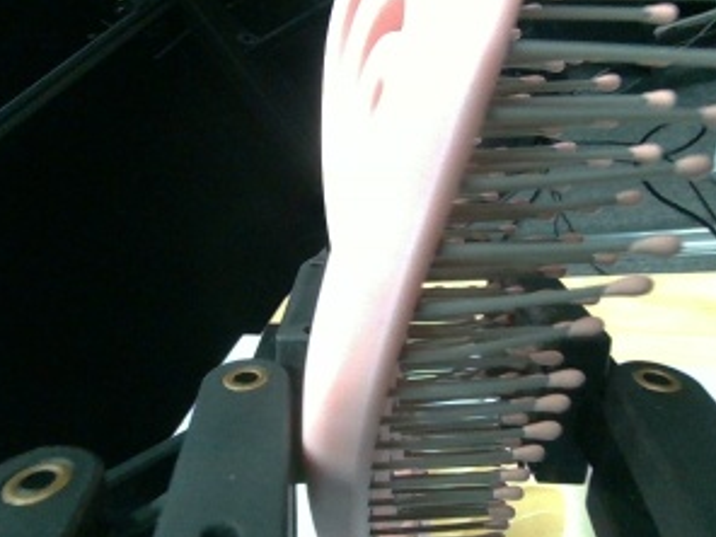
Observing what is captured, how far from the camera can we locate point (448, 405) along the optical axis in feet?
0.239

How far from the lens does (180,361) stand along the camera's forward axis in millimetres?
1250

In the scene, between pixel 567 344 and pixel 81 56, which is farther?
pixel 81 56

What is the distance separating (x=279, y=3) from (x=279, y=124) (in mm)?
296

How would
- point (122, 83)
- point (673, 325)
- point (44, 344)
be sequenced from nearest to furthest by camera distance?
point (673, 325)
point (44, 344)
point (122, 83)

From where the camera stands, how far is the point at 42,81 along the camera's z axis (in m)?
1.053

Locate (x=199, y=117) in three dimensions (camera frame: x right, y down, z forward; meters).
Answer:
(-0.394, -0.377, 1.315)

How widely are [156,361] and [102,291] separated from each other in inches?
7.88

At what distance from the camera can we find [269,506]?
53 millimetres

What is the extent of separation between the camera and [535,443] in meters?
0.077

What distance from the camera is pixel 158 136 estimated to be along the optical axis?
1233 mm

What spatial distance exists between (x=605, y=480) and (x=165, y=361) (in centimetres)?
126.0

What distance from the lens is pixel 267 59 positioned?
4.559 feet

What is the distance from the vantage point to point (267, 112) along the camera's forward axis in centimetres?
140.6

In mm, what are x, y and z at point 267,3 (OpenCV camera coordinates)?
(-228, -670, 1326)

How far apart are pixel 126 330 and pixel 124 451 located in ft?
0.851

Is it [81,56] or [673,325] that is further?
[81,56]

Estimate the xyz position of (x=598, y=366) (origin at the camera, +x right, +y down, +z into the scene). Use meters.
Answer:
(0.034, 0.014, 0.074)

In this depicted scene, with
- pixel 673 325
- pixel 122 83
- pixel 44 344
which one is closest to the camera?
pixel 673 325

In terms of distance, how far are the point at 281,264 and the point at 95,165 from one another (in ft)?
1.807

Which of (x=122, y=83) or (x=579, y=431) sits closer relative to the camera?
(x=579, y=431)

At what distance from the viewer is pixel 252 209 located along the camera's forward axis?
1.429m

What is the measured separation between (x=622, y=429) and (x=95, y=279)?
119.9cm
